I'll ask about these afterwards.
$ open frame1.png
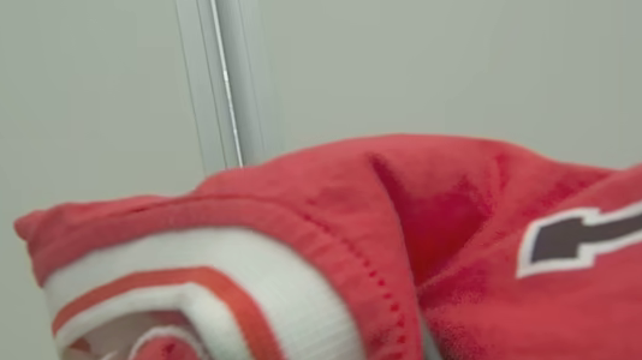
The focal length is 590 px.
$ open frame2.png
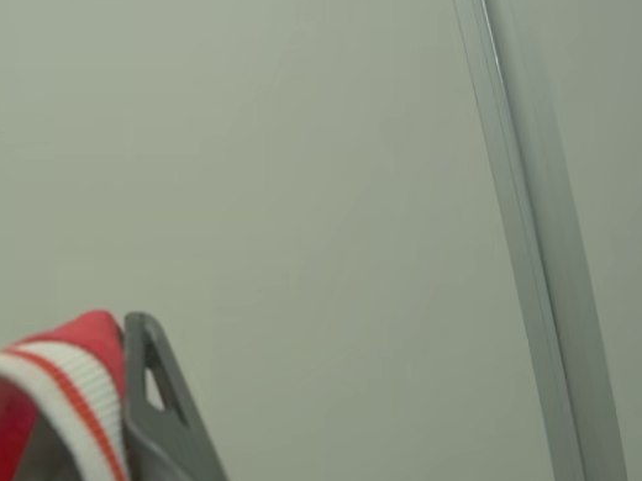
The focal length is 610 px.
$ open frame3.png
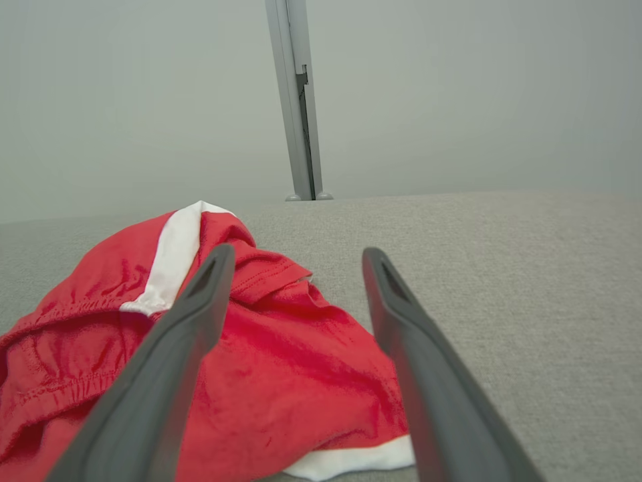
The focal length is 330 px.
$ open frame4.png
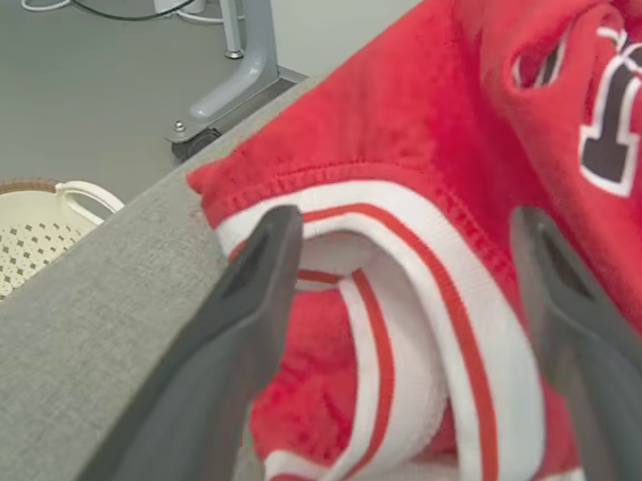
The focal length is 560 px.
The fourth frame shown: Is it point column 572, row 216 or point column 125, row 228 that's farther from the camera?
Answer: point column 125, row 228
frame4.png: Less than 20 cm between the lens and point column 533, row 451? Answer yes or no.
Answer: yes
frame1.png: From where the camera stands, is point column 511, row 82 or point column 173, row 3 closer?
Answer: point column 173, row 3
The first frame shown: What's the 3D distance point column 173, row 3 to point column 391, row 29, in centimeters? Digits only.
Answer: 19.4
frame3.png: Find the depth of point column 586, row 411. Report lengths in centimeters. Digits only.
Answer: 17.0
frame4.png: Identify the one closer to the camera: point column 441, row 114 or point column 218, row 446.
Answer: point column 218, row 446
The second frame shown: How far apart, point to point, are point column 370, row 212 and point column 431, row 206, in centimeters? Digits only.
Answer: 6.0
